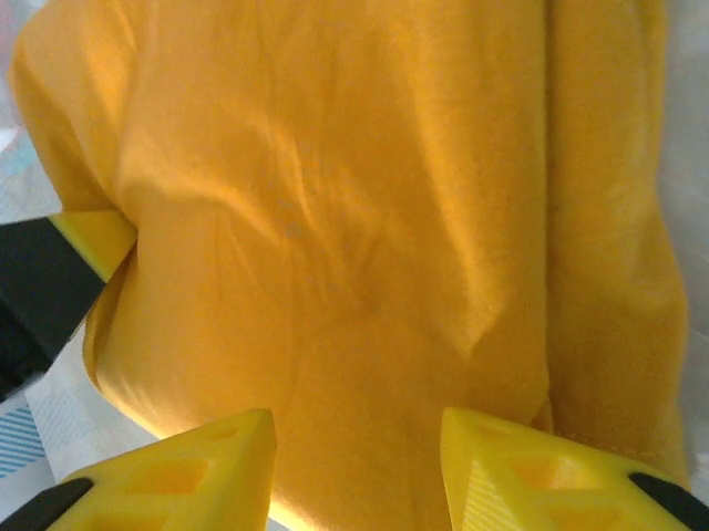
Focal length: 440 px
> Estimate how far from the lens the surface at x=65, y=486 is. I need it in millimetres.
About 62 mm.
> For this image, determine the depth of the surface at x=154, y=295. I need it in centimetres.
About 17.7 cm.
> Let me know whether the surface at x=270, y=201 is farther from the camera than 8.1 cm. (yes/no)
Yes.
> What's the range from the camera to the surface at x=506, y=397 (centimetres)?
About 9.7 cm.
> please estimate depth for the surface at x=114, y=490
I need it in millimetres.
About 61 mm.
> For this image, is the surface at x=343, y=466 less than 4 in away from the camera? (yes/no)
No.
